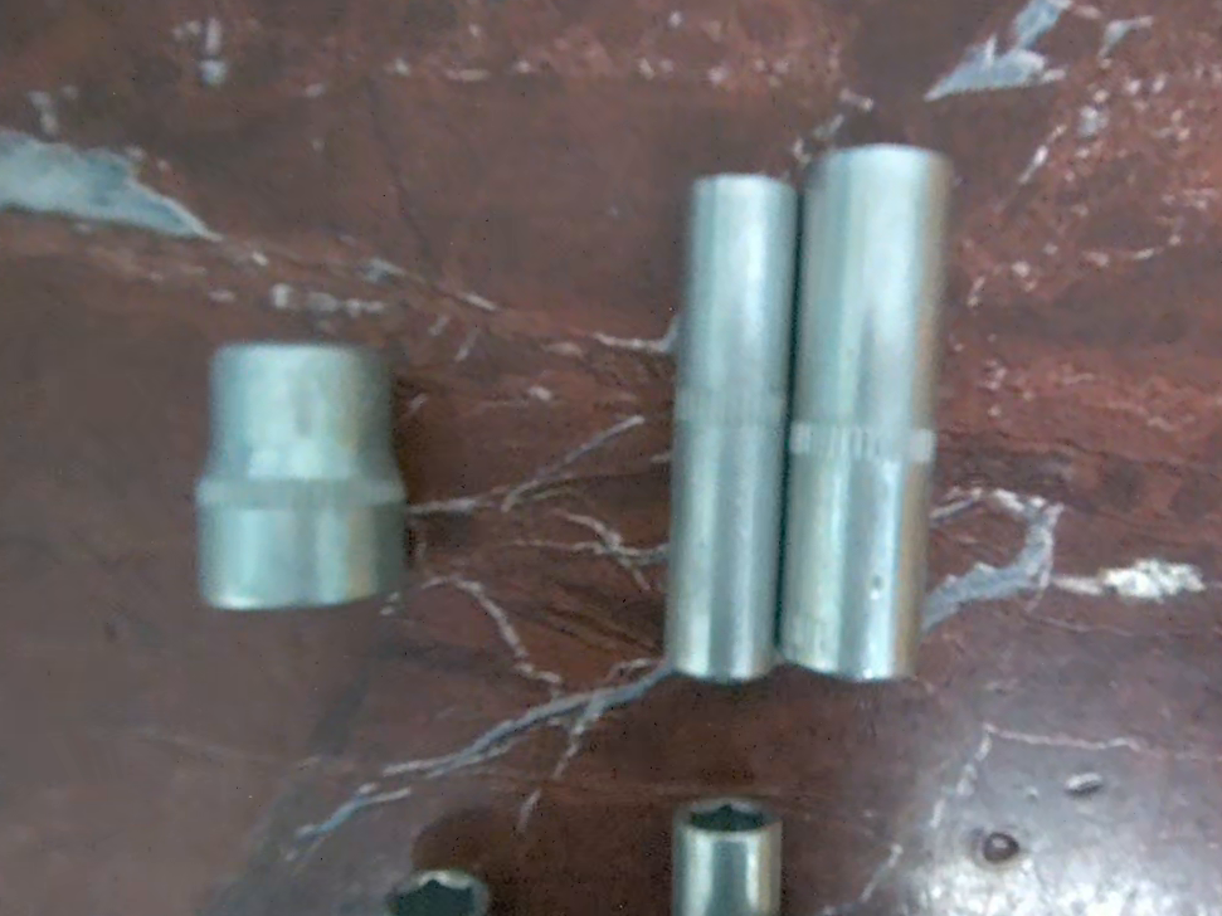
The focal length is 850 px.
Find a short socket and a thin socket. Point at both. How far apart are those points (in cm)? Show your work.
Short socket: pixel (298, 497), depth: about 7.7 cm
Thin socket: pixel (744, 209), depth: about 8.1 cm
Gap across the image: about 4.8 cm
Depth gap = 8.1 - 7.7 = 0.4 cm
Straight-line distance = sqrt(gap across the image^2 + depth gap^2) = sqrt(4.8^2 + 0.4^2) = 4.8 cm
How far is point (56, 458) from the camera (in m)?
0.09
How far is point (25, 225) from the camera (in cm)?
8.9
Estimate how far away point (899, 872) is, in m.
0.10
